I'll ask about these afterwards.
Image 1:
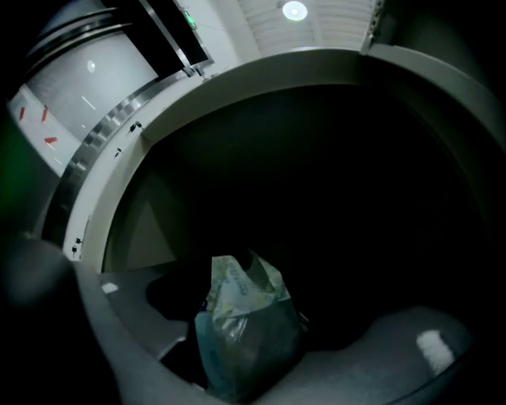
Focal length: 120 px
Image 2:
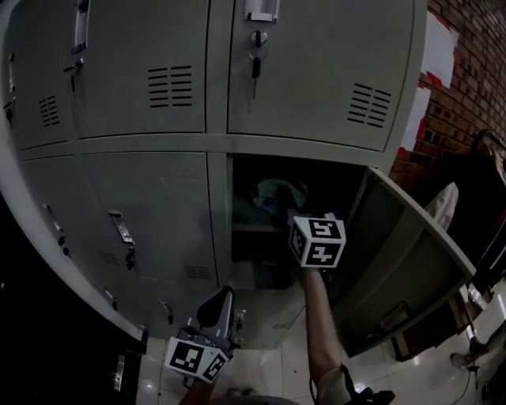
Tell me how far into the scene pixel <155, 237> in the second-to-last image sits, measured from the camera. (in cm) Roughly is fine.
About 14 cm.
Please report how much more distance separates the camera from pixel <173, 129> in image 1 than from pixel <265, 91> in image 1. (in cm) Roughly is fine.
Looks like 4 cm.
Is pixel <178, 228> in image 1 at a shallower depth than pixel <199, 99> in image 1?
No.
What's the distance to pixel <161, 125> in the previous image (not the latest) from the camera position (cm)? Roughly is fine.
Roughly 11 cm from the viewpoint.
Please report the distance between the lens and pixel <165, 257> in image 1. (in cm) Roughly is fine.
15 cm.
